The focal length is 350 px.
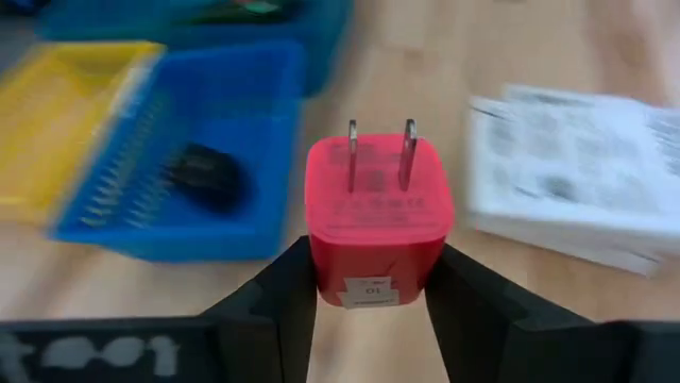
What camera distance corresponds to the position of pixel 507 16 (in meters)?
0.320

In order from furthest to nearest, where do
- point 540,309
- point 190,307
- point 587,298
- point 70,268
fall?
point 70,268 > point 190,307 > point 587,298 > point 540,309

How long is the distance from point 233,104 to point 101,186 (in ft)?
0.377

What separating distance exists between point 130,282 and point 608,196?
0.859 feet

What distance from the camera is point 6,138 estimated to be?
0.258m

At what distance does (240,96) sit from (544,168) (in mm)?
215

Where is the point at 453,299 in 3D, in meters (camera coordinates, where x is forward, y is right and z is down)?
(0.080, 0.026, 0.024)

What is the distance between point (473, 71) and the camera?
0.277 m

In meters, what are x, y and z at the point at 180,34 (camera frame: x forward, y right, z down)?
(0.258, -0.123, -0.122)

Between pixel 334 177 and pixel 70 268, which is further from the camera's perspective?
pixel 70 268

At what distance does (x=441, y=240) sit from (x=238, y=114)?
24.4cm

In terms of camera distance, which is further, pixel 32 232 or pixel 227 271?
pixel 32 232

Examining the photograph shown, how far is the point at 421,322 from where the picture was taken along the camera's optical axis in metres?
0.169

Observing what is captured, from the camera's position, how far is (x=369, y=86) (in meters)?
0.285

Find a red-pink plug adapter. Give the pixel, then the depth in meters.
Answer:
(374, 218), 0.071 meters

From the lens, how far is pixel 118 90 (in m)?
0.234

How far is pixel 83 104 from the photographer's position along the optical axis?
0.308 meters

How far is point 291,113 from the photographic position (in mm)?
217
